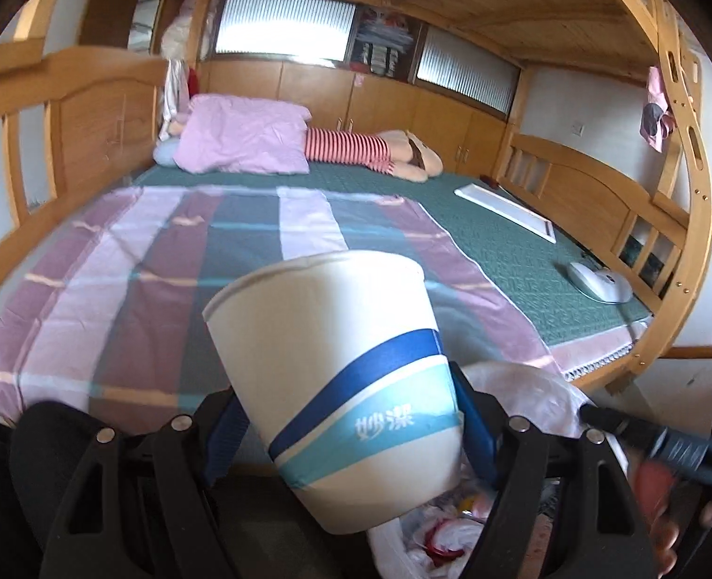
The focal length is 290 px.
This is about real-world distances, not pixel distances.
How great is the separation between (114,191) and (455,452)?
3.119 feet

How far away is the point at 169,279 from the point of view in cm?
38.6

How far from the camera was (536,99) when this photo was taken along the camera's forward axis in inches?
50.64

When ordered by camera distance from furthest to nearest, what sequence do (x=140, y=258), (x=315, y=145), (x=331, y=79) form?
1. (x=331, y=79)
2. (x=315, y=145)
3. (x=140, y=258)

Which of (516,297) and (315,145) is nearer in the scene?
(516,297)

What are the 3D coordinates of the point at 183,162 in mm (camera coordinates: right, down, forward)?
(-596, -443, 800)

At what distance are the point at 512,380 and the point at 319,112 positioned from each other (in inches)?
60.12

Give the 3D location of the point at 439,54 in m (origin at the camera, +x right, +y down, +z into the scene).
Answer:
(0.507, -1.394, 1.236)

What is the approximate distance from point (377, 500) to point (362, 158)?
1.273 metres

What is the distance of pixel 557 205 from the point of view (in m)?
1.256

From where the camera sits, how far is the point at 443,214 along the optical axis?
899mm

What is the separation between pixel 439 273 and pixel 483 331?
163 mm

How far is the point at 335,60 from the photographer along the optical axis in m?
1.208

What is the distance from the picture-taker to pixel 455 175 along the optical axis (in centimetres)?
158.8

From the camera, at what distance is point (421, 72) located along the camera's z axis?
1305 millimetres

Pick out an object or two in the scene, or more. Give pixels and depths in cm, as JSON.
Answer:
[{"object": "white flat board", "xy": [507, 206], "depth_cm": 124.9}, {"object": "striped doll", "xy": [362, 150], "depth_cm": 116.1}, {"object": "white paper cup", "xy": [343, 380], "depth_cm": 7.7}, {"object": "pink pillow", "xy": [244, 131], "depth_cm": 88.1}]

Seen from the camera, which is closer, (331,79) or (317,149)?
(317,149)

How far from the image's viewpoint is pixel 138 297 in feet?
1.111
